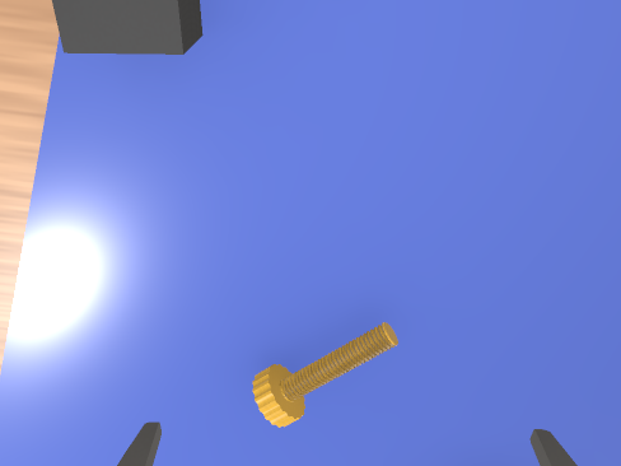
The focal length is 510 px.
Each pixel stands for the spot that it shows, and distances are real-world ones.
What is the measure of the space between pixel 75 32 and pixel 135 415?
0.447 ft

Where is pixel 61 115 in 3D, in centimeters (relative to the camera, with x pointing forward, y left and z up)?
(12.6, 6.2, 2.9)

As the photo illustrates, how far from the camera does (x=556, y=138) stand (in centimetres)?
13.0

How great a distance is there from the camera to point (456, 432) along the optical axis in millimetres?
186

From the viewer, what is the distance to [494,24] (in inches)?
4.59

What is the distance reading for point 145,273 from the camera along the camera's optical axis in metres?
0.149

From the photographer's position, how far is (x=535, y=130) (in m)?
0.129

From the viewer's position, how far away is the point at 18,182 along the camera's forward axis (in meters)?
0.135

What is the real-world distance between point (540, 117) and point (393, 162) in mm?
36

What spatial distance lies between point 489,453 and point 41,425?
0.171m

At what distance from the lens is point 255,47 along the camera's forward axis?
11.8 cm

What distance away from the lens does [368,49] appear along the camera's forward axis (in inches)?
4.68

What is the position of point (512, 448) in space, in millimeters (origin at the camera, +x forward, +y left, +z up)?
(190, -77, -82)
